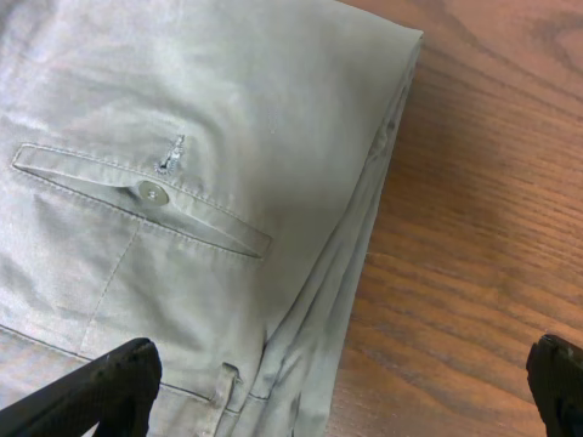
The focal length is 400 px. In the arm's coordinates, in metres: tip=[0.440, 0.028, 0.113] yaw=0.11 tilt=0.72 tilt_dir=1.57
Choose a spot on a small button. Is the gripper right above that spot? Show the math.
Small button: at (152, 193)
Going straight down, the gripper lands at: (322, 340)
Error right in the image ≈ -0.086 m
Error up in the image ≈ 0.070 m
Image right, in the arm's axes = (cos(yaw), sin(yaw)) = (cos(0.11), sin(0.11)) = (0.994, 0.110)
Image up, in the arm's axes = (-sin(yaw), cos(yaw)) = (-0.110, 0.994)
Move = error right × image right + error up × image up = -0.086 × (0.994, 0.110) + 0.070 × (-0.110, 0.994) = (-0.093, 0.060) m
New position = tip + move = (0.440, 0.028) + (-0.093, 0.060) = (0.347, 0.088) m
Distance to move = √((-0.093)² + 0.060²) = 0.111 m
Lined up (within 0.02 m)? 0.111 ≥ 0.02, so no
